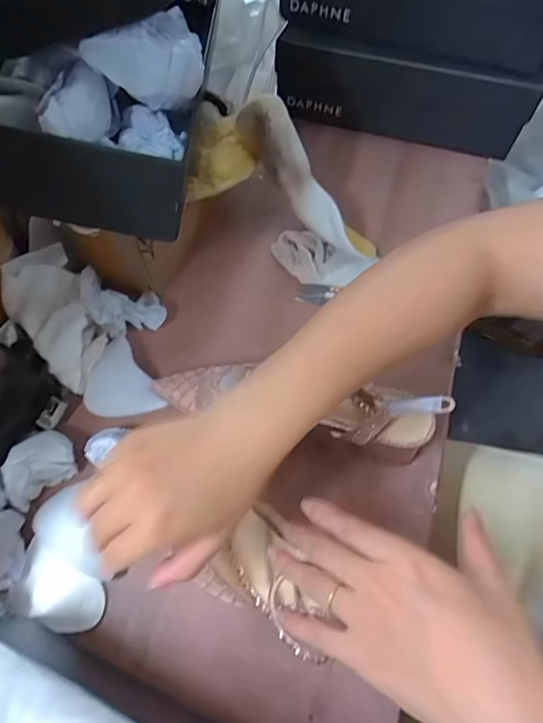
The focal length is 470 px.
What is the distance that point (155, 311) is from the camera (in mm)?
478

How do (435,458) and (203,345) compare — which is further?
(203,345)

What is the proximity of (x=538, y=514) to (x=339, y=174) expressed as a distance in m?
0.447

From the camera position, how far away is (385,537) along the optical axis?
27.9cm

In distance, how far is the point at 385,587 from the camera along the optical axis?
260 millimetres

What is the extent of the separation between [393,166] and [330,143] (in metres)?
0.087

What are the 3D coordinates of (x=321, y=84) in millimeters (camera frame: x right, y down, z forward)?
(57, -343, 587)

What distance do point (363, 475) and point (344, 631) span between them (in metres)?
0.175

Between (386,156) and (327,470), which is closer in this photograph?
(327,470)

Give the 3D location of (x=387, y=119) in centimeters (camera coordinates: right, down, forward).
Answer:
(13.9, -30.1, 59.9)

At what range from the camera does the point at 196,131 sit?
0.457 metres

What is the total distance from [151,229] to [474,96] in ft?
1.315

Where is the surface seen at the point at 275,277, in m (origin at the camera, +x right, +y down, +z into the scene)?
(0.001, -0.093, 0.520)

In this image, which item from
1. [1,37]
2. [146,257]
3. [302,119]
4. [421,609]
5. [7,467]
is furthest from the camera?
[302,119]

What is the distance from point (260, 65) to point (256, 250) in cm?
24.2

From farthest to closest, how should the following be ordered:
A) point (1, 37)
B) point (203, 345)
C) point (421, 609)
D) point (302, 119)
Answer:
point (302, 119) → point (203, 345) → point (1, 37) → point (421, 609)

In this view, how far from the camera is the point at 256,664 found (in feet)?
1.182

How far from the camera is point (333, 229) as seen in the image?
0.511 meters

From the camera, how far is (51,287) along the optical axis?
433mm

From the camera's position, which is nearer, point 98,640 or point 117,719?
point 117,719

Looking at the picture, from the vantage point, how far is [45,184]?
0.355 metres

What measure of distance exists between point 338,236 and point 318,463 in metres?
0.240

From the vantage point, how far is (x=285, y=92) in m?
0.610
